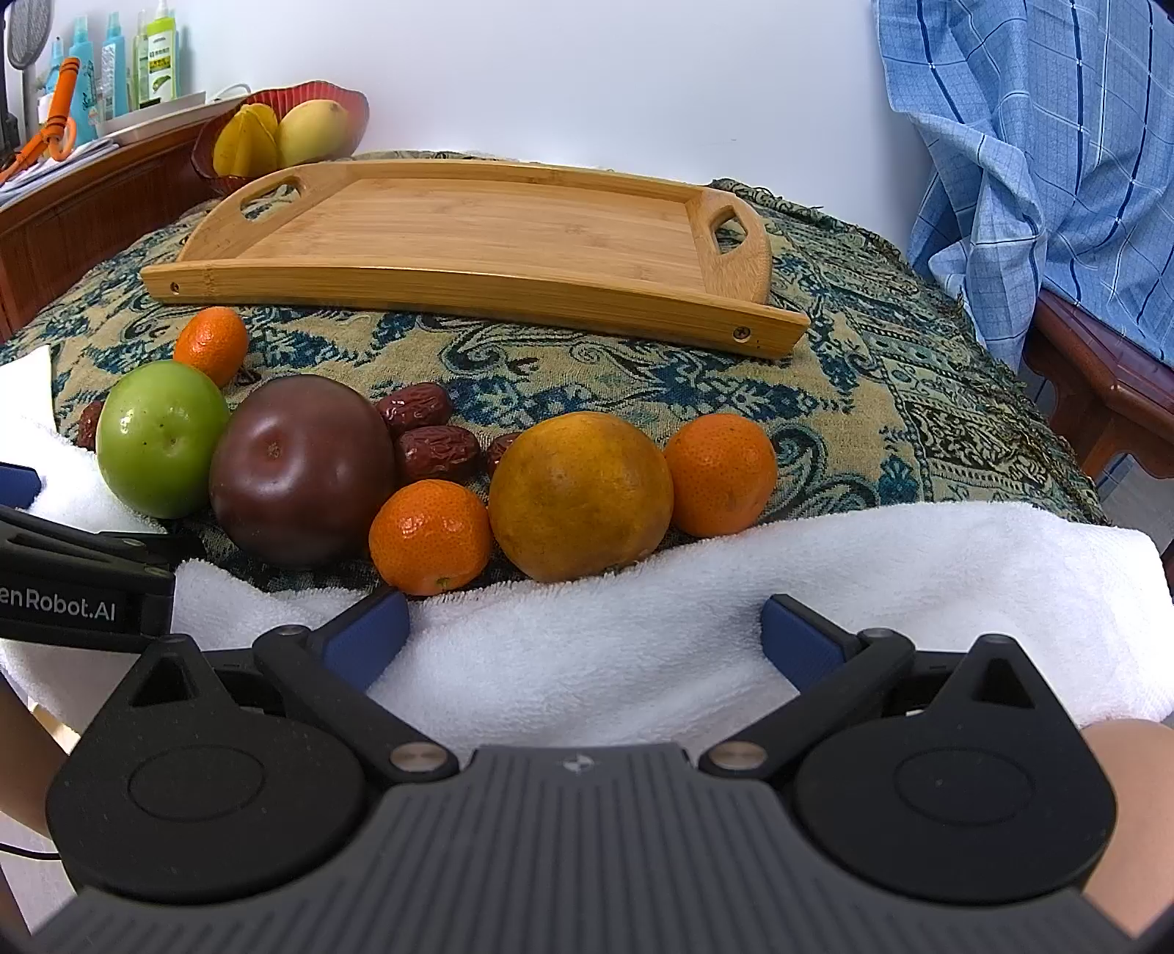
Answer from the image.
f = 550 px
- If this shot were displayed mirrored, like a selfie preview, is the large yellow-orange fruit at (580, 494) on the left or right of the green apple?
= left
- Suppose the arm on whichever side of the frame is closer handles the green apple. Is that the right-side arm?
= no
